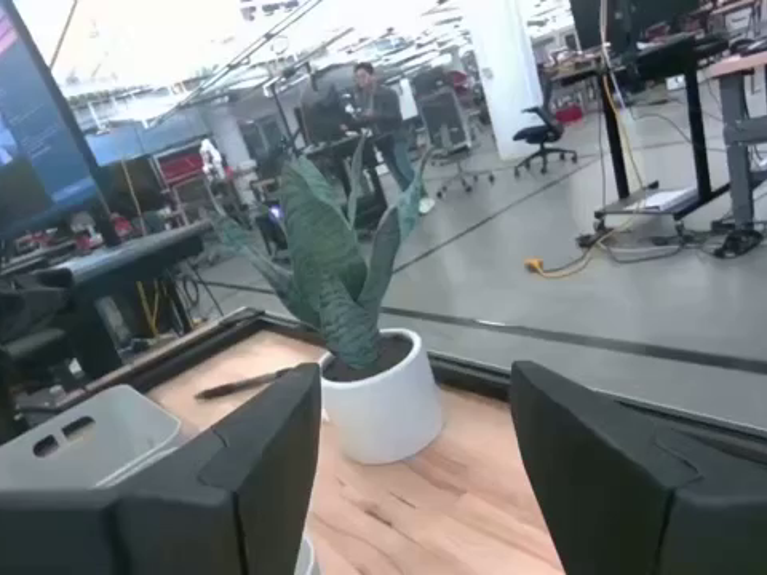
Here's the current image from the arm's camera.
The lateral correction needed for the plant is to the left.
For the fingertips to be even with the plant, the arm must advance 25.1 centimeters.
